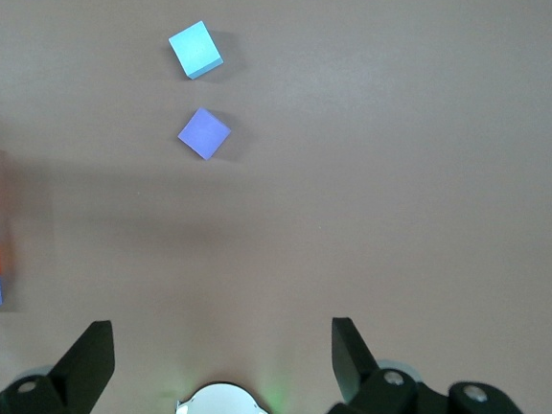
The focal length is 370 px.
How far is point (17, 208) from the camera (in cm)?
67.9
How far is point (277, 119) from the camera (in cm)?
63.5
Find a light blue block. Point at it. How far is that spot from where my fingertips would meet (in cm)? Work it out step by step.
Where the fingertips would meet: at (223, 325), depth: about 16.4 cm
Light blue block: at (193, 45), depth: about 56.0 cm
Forward = object depth - fingertip depth = 56.0 - 16.4 = 39.6 cm
Right of the fingertips: about -7.2 cm
Down from the fingertips: about -27.9 cm
Total distance = sqrt(forward^2 + right^2 + down^2) = sqrt(39.6^2 + (-7.2)^2 + (-27.9)^2) = 49.0 cm
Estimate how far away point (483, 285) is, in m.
0.680
